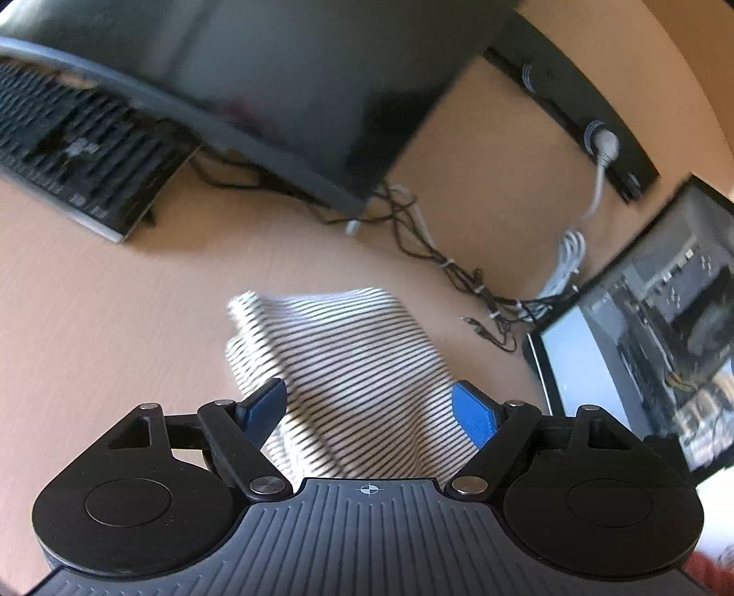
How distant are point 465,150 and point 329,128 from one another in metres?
0.265

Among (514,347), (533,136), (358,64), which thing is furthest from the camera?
(514,347)

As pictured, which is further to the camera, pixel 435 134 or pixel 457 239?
pixel 457 239

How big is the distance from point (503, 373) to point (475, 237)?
21.6cm

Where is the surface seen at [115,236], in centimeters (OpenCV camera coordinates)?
(-20.9, -5.9, 22.8)

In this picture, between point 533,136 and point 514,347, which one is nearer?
point 533,136

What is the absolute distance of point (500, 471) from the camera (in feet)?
0.211

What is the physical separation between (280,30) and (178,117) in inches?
4.71

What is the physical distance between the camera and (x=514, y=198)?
476mm

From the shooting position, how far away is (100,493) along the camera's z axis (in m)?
0.048

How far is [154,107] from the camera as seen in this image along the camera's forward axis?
0.239 meters

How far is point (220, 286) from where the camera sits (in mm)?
276

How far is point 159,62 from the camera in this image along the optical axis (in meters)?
0.213

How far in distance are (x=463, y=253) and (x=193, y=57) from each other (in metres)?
0.467

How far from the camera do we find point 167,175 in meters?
0.270

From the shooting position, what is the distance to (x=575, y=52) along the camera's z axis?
0.999 ft

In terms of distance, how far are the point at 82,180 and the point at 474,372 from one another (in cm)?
47.2

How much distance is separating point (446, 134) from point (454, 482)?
469 mm

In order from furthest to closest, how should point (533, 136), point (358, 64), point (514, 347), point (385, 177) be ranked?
point (514, 347) > point (533, 136) > point (385, 177) > point (358, 64)

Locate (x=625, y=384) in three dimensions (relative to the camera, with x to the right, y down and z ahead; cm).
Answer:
(34.0, 10.1, 35.9)

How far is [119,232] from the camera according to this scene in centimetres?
22.6

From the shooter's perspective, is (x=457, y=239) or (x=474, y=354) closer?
(x=474, y=354)

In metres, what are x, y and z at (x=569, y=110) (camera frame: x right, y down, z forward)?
(0.277, -0.272, 0.360)
